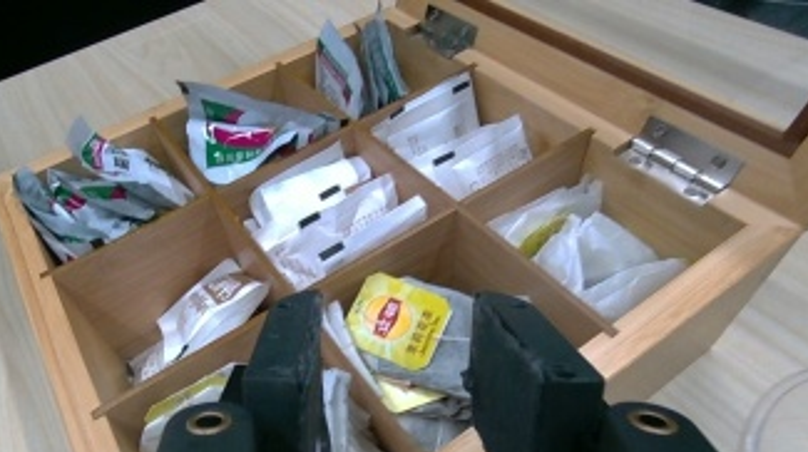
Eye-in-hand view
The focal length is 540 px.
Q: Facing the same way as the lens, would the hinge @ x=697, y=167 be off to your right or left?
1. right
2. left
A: 1.
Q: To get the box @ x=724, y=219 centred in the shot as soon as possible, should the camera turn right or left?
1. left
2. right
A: 2.
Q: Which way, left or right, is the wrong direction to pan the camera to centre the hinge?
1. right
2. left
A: 2.
